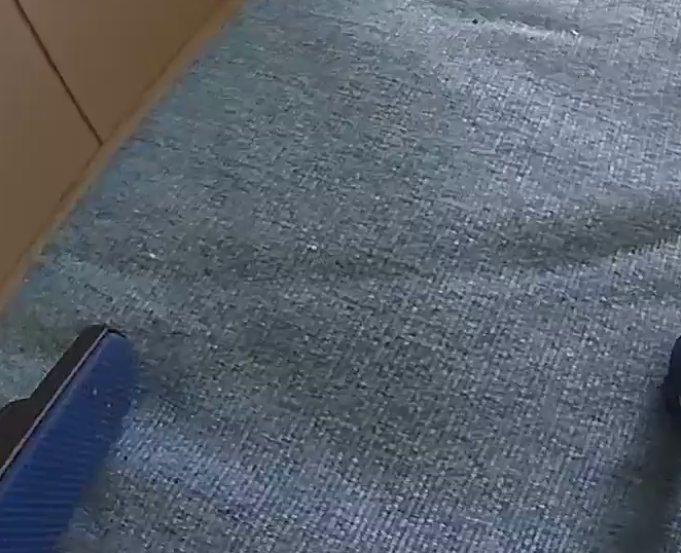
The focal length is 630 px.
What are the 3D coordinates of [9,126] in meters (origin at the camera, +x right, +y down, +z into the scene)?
(-0.476, -0.189, 0.796)

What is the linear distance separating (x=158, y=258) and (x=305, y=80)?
0.185 feet

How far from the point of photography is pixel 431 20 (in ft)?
0.507

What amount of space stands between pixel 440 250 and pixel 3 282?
3.152 feet

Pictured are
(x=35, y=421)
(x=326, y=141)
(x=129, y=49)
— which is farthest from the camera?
(x=129, y=49)

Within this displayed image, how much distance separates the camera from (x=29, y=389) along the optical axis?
4.81 inches

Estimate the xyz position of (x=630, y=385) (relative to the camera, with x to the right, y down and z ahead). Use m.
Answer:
(0.055, 0.023, 0.113)

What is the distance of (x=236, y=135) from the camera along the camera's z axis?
14.4 cm

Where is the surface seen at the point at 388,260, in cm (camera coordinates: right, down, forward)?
(1.0, -0.3, 12.8)

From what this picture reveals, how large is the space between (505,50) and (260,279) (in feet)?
0.275

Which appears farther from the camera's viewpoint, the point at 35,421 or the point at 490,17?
the point at 490,17

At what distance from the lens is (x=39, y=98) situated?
824 mm

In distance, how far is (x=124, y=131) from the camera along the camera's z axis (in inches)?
41.05

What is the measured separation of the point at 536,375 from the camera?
116 millimetres

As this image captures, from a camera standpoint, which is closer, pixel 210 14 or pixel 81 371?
pixel 81 371

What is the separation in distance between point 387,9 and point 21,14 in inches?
30.08

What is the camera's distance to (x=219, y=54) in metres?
0.155

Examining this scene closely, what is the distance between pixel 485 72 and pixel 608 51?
0.035 metres

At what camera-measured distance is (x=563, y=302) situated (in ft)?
0.397

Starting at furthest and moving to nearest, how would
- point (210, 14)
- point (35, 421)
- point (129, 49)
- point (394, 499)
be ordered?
point (210, 14) > point (129, 49) > point (394, 499) > point (35, 421)

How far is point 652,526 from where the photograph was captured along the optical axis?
0.332 feet

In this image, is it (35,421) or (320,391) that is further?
(320,391)
